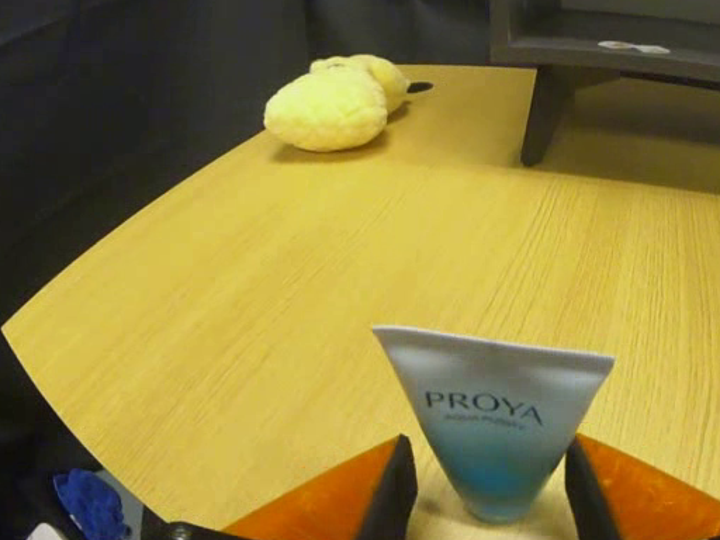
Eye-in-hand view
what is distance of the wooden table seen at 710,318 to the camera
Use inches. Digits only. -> 7.6
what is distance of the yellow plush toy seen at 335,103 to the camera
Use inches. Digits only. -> 15.1
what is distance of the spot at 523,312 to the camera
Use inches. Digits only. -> 9.3
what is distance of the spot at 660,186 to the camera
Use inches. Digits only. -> 11.1
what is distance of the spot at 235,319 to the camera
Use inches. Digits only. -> 11.5
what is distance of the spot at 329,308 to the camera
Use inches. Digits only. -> 11.0
